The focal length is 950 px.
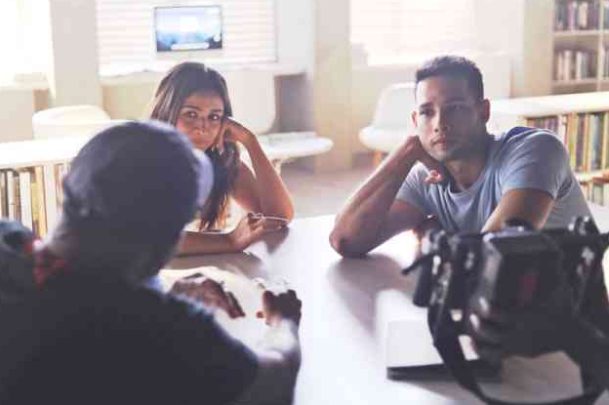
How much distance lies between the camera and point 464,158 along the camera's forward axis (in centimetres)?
242

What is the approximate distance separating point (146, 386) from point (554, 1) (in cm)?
724

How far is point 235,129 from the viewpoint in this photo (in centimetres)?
285

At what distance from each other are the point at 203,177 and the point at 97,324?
0.24m

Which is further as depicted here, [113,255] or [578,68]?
[578,68]

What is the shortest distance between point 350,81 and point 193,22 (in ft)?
5.21

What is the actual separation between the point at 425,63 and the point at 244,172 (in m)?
0.72

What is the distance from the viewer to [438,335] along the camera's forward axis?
4.49ft

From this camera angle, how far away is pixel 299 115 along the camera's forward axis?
7612 millimetres

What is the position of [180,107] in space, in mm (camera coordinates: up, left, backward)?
(273, 358, -2724)

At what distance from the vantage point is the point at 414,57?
8208mm

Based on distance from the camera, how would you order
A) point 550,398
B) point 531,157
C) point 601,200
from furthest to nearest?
point 601,200
point 531,157
point 550,398

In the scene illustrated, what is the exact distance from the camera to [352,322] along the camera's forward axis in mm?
1803

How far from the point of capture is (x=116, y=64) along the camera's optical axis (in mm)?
7192

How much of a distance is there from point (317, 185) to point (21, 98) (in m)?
2.19

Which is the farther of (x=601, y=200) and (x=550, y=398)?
(x=601, y=200)

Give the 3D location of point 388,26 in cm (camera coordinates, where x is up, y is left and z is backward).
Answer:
(150, -72, -807)

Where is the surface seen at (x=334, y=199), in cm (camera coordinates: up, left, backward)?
(2, -20, -649)

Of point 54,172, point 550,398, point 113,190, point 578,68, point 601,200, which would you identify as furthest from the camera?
point 578,68

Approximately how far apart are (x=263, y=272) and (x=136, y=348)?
108 centimetres

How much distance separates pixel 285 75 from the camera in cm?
759

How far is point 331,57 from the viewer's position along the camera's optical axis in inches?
289

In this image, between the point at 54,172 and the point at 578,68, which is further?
the point at 578,68
